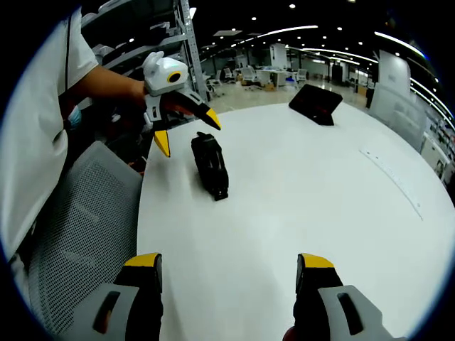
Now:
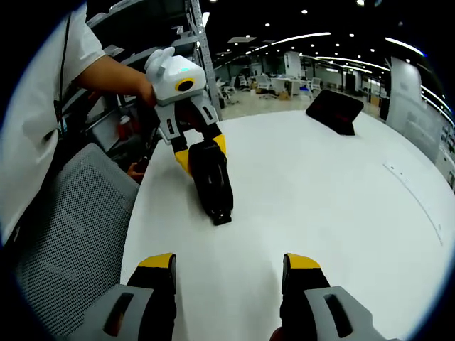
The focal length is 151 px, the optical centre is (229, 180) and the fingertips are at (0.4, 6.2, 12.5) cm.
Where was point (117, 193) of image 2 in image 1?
[124, 184]
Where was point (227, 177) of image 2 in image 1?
[223, 163]
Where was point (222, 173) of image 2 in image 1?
[220, 159]
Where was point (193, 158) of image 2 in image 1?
[196, 148]
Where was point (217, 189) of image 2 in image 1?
[216, 172]
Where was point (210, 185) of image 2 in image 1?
[210, 169]
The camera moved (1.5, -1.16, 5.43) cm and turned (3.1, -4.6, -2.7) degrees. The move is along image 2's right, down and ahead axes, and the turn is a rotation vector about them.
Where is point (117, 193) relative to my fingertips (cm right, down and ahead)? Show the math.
Same point in image 1: (124, 184)
Lens distortion: too large to triangulate
Estimated depth ≈ 24.3 cm
Right of the camera ≈ -22.7 cm
Down from the camera ≈ 2.7 cm
Offset = (right, down, depth) - fingertips = (-22.7, 2.7, 24.3) - (0.4, 6.2, 12.5) = (-23.1, -3.5, 11.8) cm
Between the fingers? no
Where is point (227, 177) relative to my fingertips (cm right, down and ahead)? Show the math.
Same point in image 1: (223, 163)
Lens distortion: small
Without the rotation = (223, 163) rotated by (-3.1, 4.6, 2.7) degrees = (236, 171)
Disparity in x = 236 - 227 = 9 px, too small to triangulate
Estimated depth ≈ 19.0 cm
Right of the camera = (x - centre x) × depth / focal length = (227 - 229) × 19.0 / 151 = -0.3 cm
Down from the camera = (y - centre y) × depth / focal length = (177 - 180) × 19.0 / 151 = -0.4 cm
Offset = (right, down, depth) - fingertips = (-0.3, -0.4, 19.0) - (0.4, 6.2, 12.5) = (-0.7, -6.6, 6.5) cm
Between the fingers? no
